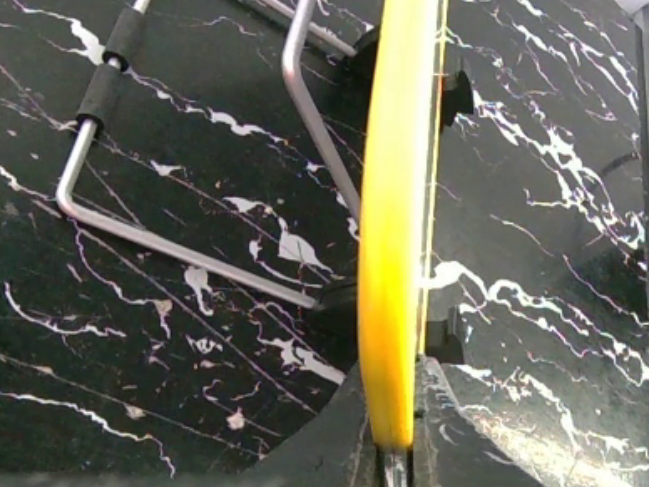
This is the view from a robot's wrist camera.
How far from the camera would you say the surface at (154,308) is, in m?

The depth is 0.241 meters.

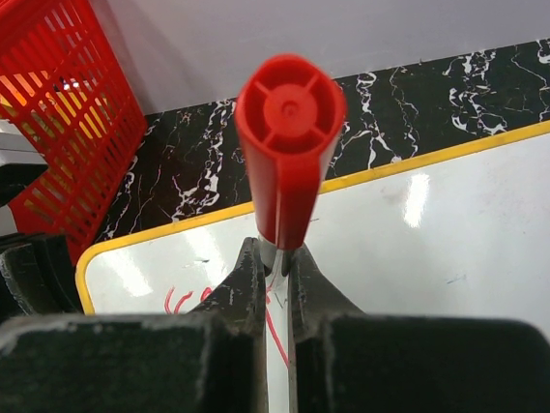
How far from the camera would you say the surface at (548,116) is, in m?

The depth is 0.387 meters.

